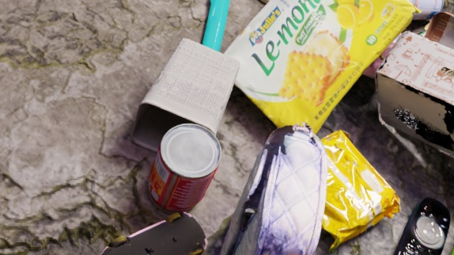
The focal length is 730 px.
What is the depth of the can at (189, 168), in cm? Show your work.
Opposite edges: (198, 124), (169, 212)
Real size ≈ 10.1 cm
Apparent size = √((198 − 169)² + (212 − 124)²) = 93 px
Distance = focal length × real size / apparent size = 730 × 10.1 / 93 = 79.3 cm
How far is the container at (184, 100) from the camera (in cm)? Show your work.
Opposite edges: (200, 43), (154, 151)
Real size ≈ 13.8 cm
Apparent size = √((200 − 154)² + (151 − 43)²) = 117 px
Distance = focal length × real size / apparent size = 730 × 13.8 / 117 = 86.1 cm
